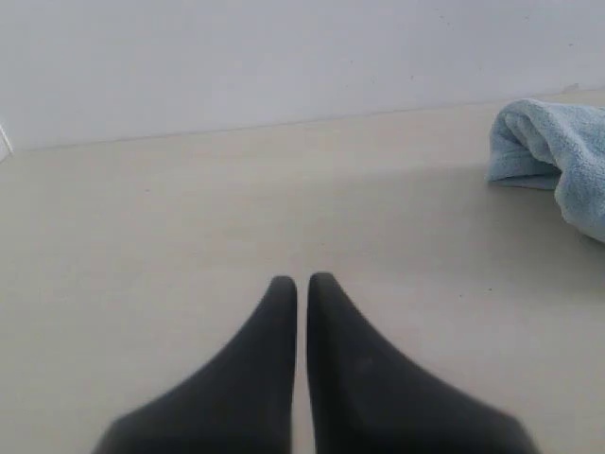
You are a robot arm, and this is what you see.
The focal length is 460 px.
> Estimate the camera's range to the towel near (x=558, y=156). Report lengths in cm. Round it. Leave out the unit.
37
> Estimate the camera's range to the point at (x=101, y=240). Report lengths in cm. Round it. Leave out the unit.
48
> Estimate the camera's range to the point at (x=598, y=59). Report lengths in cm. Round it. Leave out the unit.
64
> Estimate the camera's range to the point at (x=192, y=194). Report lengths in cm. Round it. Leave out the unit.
54
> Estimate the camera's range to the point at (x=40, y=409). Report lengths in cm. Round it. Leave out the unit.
32
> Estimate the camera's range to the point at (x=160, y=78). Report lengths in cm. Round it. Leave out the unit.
64
